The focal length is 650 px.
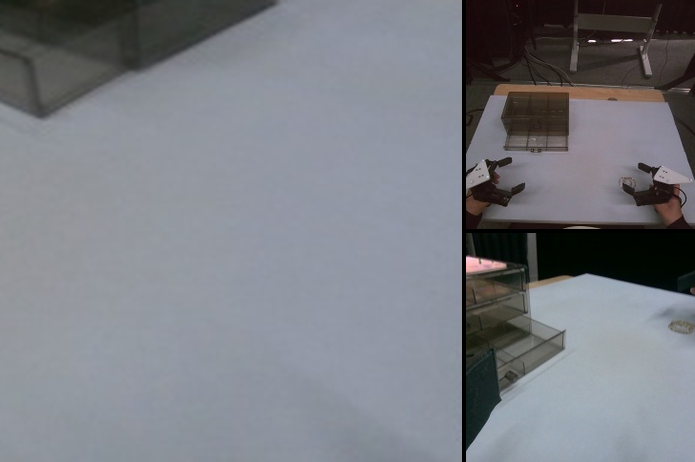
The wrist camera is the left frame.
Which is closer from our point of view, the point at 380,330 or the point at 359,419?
the point at 359,419

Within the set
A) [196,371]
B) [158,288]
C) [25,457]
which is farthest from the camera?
[158,288]

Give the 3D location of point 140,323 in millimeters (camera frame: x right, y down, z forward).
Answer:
(-29, 29, 201)

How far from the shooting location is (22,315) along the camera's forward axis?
0.660ft

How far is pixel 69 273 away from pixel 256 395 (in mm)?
79

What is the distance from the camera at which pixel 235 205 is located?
0.256 metres

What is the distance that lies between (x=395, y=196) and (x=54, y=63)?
16.7cm

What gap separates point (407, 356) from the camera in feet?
0.647

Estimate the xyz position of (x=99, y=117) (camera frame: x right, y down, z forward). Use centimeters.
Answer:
(-6.5, -5.7, 31.5)

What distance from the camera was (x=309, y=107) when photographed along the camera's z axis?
32.3 cm

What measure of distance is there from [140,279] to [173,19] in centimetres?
19.4

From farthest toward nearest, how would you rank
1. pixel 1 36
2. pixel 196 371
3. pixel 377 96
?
pixel 1 36, pixel 377 96, pixel 196 371

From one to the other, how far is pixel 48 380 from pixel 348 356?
8.7 cm

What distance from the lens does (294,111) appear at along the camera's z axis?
0.321 m

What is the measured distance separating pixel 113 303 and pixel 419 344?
0.092 meters

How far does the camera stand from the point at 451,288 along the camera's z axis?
22.2 cm

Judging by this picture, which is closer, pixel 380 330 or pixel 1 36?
pixel 380 330

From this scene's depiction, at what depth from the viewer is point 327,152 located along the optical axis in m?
0.291

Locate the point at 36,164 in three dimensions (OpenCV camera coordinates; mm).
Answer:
(-86, -30, 278)

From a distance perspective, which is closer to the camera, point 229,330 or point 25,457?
point 25,457

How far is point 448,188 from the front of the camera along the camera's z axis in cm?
26.9

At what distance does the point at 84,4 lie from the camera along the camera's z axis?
35.6 centimetres

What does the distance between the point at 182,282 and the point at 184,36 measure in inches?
7.93
